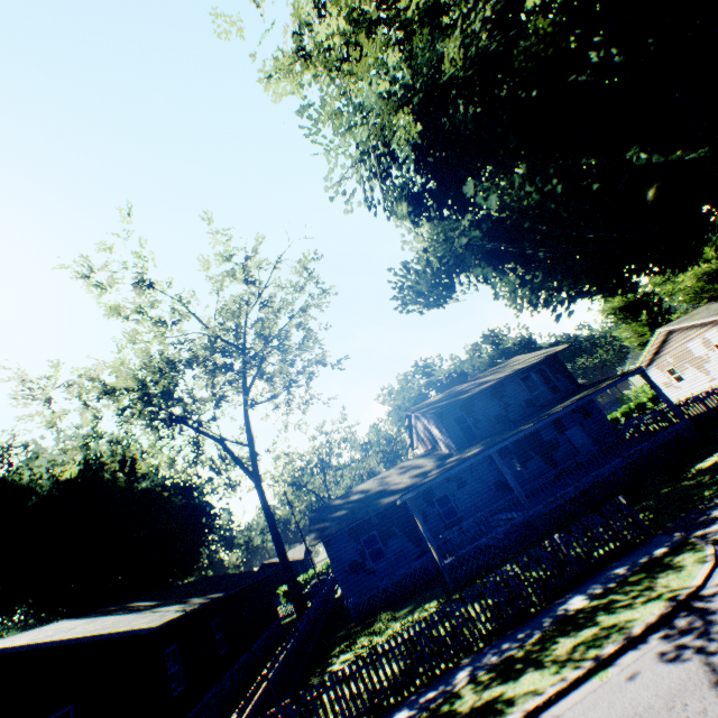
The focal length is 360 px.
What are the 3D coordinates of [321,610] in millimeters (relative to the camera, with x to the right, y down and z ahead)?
(-2570, 17221, 24547)

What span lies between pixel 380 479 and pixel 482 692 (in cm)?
1872

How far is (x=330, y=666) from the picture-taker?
14.8 meters

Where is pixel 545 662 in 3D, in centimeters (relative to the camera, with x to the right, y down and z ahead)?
(388, 630, 745)

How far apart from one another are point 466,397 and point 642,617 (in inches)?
656

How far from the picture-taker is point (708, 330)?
28.4 metres

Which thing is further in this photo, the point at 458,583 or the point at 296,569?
the point at 296,569

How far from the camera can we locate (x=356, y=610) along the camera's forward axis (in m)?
21.7

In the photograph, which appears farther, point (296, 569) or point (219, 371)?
point (296, 569)

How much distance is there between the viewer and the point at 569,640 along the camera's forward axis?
7.77 metres

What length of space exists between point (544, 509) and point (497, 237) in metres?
13.4

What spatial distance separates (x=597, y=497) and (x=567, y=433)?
241 inches

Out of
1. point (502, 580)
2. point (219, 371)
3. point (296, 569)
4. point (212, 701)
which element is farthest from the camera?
point (296, 569)

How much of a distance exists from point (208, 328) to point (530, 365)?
2371 centimetres

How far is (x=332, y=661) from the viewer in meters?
15.3

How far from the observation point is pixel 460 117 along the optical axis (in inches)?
686

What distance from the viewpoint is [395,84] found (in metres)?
16.3

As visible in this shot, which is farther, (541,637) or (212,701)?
(212,701)

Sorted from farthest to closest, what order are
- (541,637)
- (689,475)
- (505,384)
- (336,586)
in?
(336,586) > (505,384) > (689,475) > (541,637)

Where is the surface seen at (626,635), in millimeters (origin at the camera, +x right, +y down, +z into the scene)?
(5174, 5347, 6941)

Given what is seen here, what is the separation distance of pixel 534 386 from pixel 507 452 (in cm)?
907

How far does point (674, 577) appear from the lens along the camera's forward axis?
26.1 feet

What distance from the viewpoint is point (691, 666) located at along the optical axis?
18.5 feet
